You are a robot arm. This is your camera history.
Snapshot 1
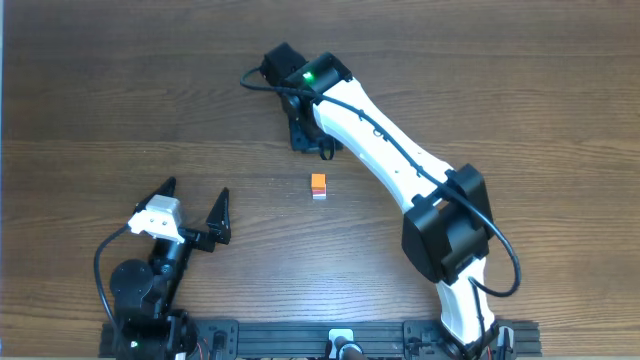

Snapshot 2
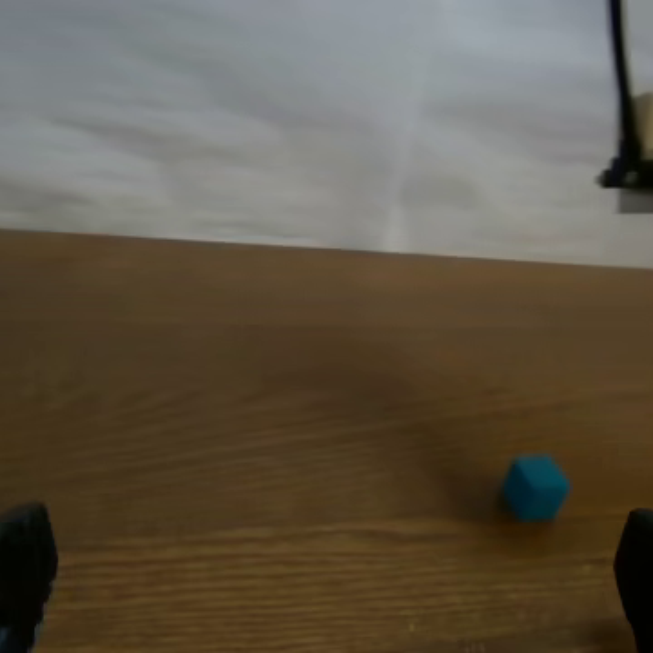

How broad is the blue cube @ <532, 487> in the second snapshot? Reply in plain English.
The blue cube @ <532, 487> in the second snapshot: about 3.9 centimeters.
